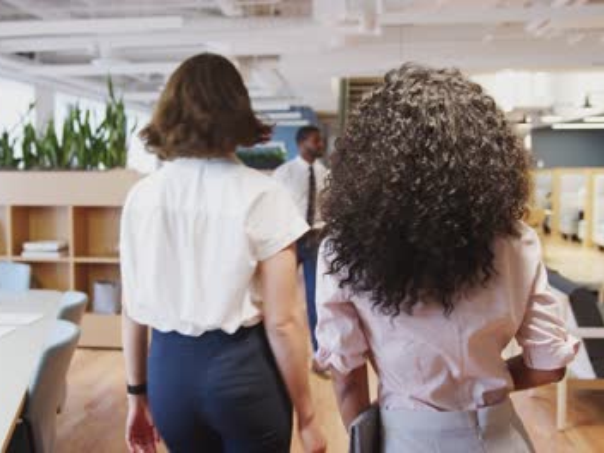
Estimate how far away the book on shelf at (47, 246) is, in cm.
514.3
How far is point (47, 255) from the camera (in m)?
5.137
